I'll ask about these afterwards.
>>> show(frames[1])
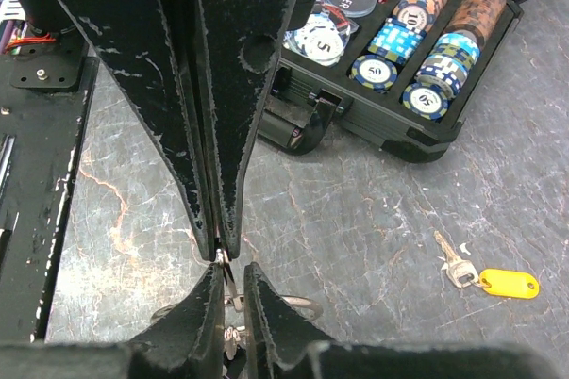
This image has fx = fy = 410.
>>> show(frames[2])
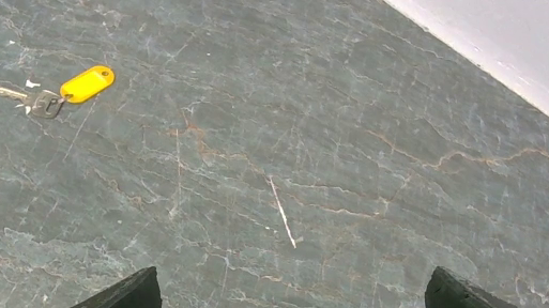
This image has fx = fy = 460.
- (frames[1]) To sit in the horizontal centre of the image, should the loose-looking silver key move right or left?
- Left.
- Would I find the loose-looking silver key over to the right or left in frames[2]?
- Left.
